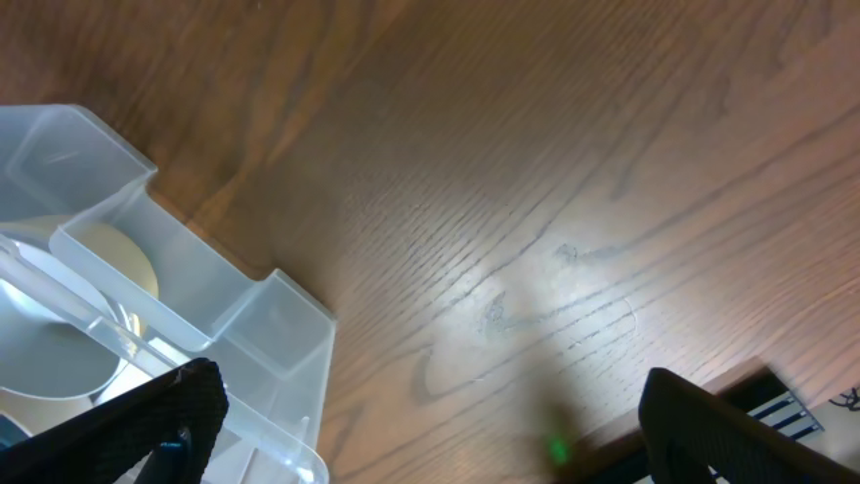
> By how much, and which way, is the container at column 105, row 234 off to the side of the gripper, in centimeters? Round it. Number only. Use signs: + is left.
22
> Measured only along the gripper's pointing direction, how far away from the fingertips is the container, in centimeters? Round it. Number only.
19
